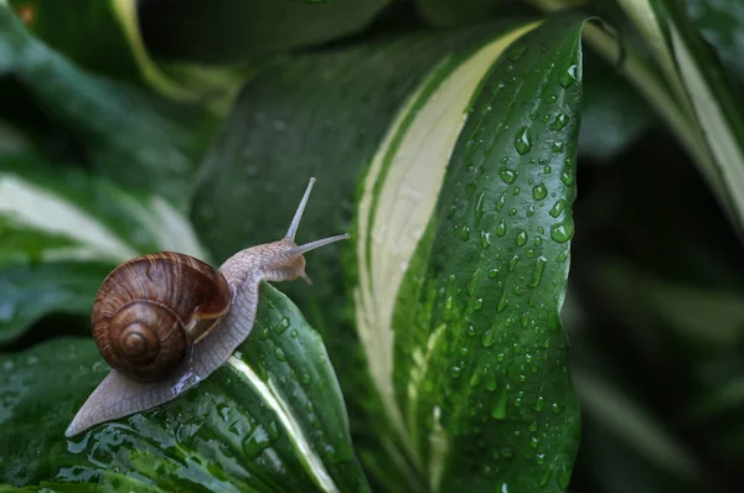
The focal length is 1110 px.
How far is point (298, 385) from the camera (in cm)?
28.7
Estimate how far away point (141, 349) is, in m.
0.282
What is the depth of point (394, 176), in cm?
31.6
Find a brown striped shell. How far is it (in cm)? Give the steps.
Pixel: (156, 312)
Edges: (102, 354), (216, 269)
Apparent size = √((216 - 102)² + (354 - 269)²) = 142 px
Actual size ≈ 3.7 cm
Distance = focal length × actual size / apparent size = 1110 × 3.7 / 142 = 28.9 cm
